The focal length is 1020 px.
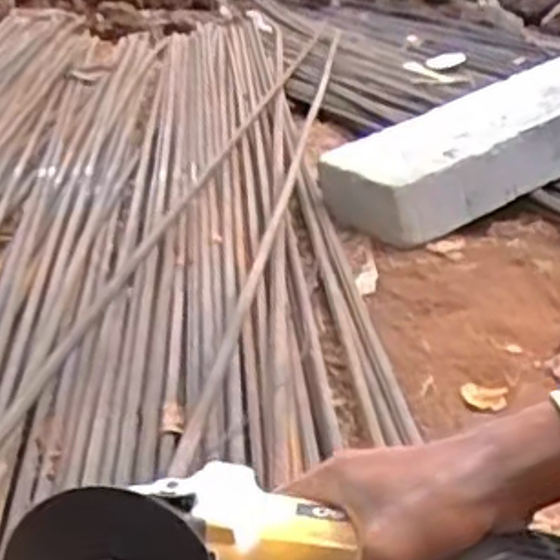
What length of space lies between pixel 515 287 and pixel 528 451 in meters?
0.813

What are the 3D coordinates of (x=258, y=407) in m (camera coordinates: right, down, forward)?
(-0.018, 0.105, 0.845)

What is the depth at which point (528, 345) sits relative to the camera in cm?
113.6

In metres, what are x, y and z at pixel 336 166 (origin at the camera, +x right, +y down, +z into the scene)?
(0.079, -0.158, 1.420)

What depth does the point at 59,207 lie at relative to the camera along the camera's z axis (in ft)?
4.641

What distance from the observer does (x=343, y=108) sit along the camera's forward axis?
206.4 cm

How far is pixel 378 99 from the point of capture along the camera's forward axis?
2217 millimetres

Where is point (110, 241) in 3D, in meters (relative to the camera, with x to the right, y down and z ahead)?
(-0.223, -0.051, 1.350)

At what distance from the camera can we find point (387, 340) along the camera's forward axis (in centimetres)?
111.8

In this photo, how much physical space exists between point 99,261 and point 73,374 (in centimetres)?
32.7

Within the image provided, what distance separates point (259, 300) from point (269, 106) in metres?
0.970

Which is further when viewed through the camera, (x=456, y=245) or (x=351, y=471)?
(x=456, y=245)

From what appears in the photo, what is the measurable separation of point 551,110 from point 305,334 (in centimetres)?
66.2

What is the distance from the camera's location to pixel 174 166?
5.199 feet

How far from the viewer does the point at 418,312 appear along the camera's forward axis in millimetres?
1202

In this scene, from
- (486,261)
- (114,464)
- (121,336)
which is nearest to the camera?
(114,464)

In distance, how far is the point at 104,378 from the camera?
95.5cm

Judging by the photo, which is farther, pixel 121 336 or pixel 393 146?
pixel 393 146

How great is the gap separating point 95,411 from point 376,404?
0.870ft

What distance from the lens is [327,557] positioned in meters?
0.511

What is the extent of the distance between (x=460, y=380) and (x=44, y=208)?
0.638m

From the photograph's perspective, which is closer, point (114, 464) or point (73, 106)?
point (114, 464)

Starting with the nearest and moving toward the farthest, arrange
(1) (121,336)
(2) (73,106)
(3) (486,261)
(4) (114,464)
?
(4) (114,464) → (1) (121,336) → (3) (486,261) → (2) (73,106)
